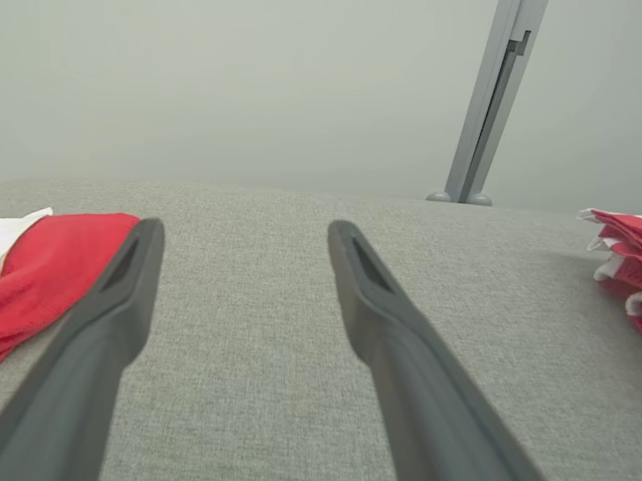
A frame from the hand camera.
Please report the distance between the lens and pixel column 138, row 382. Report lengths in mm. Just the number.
215
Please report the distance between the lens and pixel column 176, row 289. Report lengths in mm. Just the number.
275
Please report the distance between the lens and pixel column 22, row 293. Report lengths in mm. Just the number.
217
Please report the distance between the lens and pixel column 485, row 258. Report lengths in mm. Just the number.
354
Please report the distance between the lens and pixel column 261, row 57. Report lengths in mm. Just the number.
627
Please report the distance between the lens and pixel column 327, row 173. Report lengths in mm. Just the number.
735
